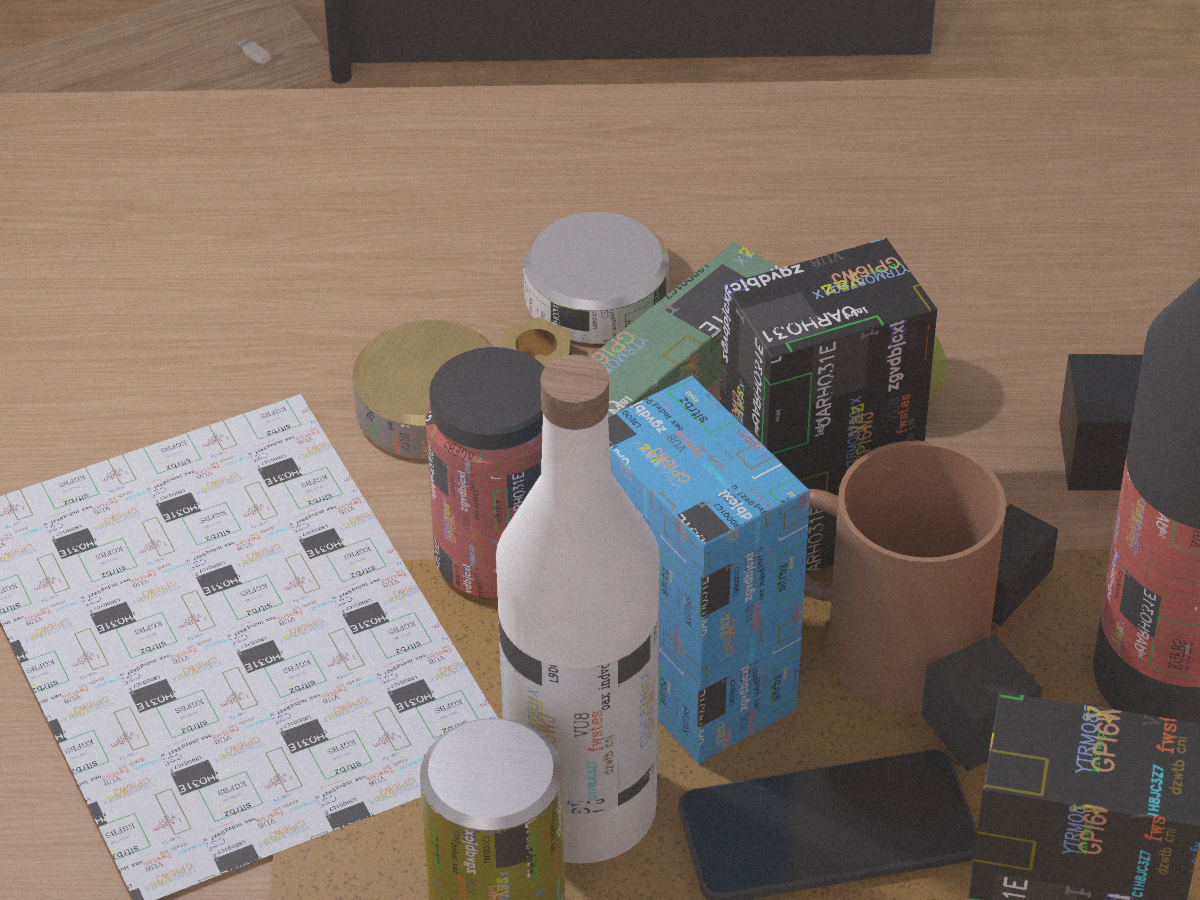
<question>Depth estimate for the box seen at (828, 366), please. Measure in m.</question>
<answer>Approximately 1.60 metres.</answer>
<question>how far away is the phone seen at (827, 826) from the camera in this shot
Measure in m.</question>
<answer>Approximately 1.58 metres.</answer>
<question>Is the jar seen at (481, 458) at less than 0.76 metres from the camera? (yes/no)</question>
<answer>No.</answer>
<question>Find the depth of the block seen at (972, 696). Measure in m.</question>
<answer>Approximately 1.59 metres.</answer>
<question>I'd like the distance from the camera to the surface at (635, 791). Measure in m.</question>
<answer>Approximately 1.55 metres.</answer>
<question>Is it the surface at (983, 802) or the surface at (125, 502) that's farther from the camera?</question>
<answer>The surface at (125, 502).</answer>
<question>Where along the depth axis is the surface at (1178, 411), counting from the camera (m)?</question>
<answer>Approximately 1.47 metres.</answer>
